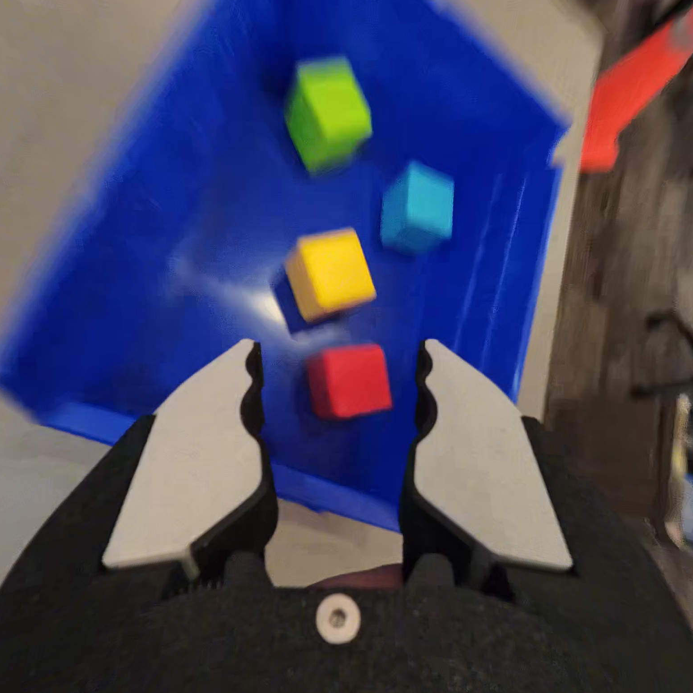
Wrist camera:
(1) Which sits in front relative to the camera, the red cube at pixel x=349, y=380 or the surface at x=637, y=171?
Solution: Between the red cube at pixel x=349, y=380 and the surface at x=637, y=171, the one closer to the camera is the red cube at pixel x=349, y=380.
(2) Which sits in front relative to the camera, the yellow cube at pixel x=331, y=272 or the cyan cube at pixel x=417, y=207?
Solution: Between the yellow cube at pixel x=331, y=272 and the cyan cube at pixel x=417, y=207, the one closer to the camera is the yellow cube.
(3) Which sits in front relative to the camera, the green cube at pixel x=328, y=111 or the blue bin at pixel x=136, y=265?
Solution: Between the green cube at pixel x=328, y=111 and the blue bin at pixel x=136, y=265, the one closer to the camera is the blue bin.
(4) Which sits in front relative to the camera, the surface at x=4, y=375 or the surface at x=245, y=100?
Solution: Between the surface at x=4, y=375 and the surface at x=245, y=100, the one closer to the camera is the surface at x=4, y=375.
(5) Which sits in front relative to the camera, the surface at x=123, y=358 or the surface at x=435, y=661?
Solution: Between the surface at x=123, y=358 and the surface at x=435, y=661, the one closer to the camera is the surface at x=435, y=661.
